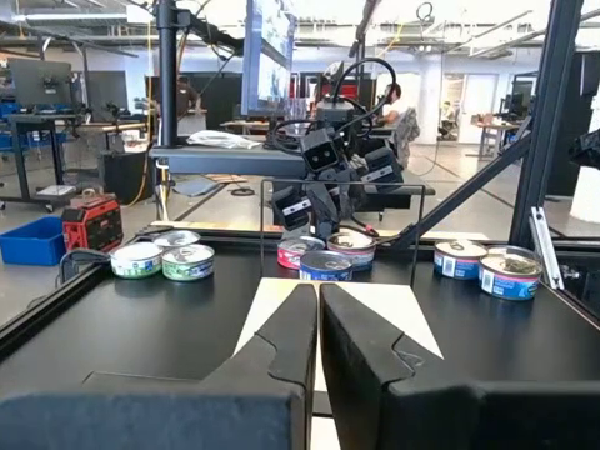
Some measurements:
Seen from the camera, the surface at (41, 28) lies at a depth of 481.8 cm.
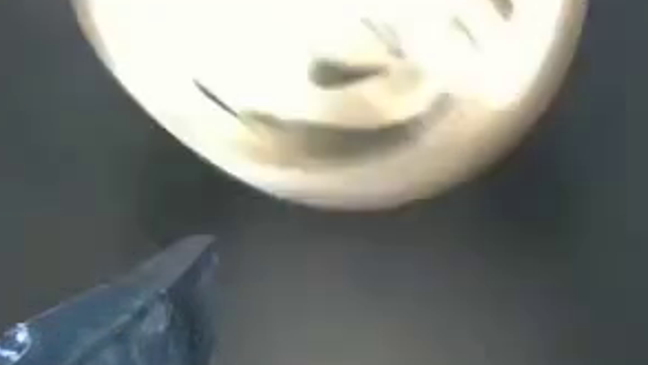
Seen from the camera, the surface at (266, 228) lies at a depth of 18.4 cm.
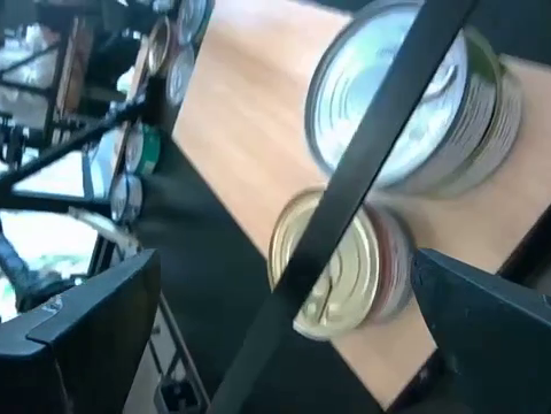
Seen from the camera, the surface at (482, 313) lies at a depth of 8.0 cm.
